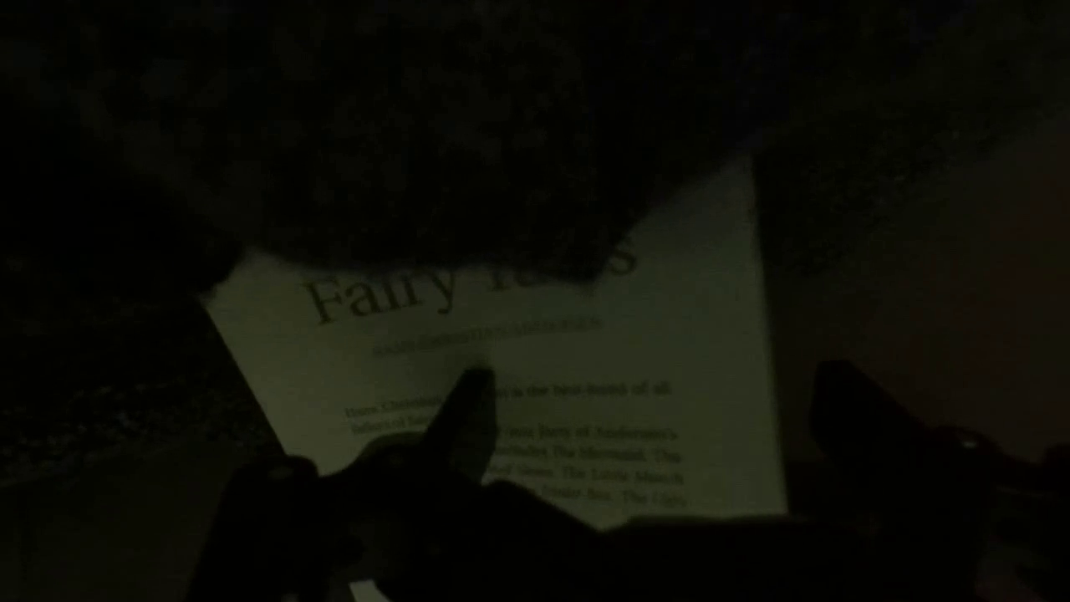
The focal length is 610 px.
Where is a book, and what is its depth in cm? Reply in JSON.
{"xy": [629, 358], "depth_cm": 13.4}
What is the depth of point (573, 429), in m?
0.147
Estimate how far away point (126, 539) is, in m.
0.167
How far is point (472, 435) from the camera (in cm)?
13.1
